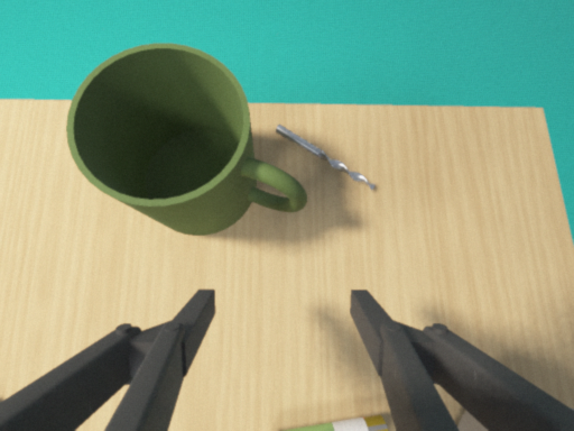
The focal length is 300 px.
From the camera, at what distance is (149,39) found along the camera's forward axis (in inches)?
41.82

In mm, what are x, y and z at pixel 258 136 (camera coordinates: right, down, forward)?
(-22, -61, 235)

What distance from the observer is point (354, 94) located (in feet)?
3.49

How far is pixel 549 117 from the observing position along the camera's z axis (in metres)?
1.09

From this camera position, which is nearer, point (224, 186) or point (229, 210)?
point (224, 186)

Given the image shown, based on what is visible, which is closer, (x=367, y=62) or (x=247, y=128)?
(x=247, y=128)

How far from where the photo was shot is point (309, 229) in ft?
0.73

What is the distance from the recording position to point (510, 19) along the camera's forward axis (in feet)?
3.86

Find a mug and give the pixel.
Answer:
[173, 139]

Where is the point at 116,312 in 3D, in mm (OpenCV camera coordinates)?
(-114, 65, 201)

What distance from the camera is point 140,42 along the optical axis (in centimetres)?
105.8

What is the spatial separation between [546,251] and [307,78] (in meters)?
0.99

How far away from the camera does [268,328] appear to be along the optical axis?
20.5cm

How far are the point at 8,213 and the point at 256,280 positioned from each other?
0.18 meters

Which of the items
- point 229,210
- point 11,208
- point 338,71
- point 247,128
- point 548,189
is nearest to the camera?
point 247,128

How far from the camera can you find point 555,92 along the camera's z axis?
1.12 m

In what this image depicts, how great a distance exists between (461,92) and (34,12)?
1539 millimetres

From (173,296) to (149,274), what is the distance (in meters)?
0.02
